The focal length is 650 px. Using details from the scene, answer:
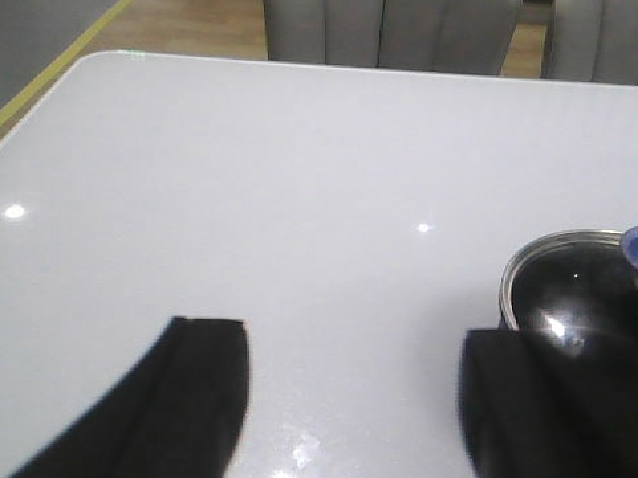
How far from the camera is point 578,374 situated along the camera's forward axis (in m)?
0.096

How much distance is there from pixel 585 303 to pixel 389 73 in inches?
21.78

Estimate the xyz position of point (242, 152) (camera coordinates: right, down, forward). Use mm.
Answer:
(-80, -91, 686)

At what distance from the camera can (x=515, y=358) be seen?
0.105 meters

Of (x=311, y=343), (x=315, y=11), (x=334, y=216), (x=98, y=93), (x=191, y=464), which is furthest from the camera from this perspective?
(x=315, y=11)

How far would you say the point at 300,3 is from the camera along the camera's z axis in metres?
1.207

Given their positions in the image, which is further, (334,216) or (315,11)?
(315,11)

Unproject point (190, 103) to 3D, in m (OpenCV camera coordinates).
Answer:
(-0.150, -0.158, 0.767)

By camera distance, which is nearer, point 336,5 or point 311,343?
point 311,343

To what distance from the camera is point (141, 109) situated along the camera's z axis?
0.748 m

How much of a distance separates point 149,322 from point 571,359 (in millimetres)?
426

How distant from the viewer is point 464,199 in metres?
0.633

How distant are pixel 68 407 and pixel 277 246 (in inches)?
8.15

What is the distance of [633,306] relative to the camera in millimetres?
360

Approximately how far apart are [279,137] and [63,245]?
259 mm

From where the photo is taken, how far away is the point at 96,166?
0.652 meters

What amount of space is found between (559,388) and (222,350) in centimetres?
5.3

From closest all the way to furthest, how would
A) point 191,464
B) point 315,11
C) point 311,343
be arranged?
point 191,464 < point 311,343 < point 315,11

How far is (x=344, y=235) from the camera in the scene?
0.581 metres

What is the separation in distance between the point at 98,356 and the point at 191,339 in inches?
15.06

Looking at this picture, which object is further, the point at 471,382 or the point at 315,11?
the point at 315,11

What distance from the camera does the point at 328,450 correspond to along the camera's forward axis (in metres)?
0.407

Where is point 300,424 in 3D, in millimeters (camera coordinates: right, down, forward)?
(-11, 118, 422)
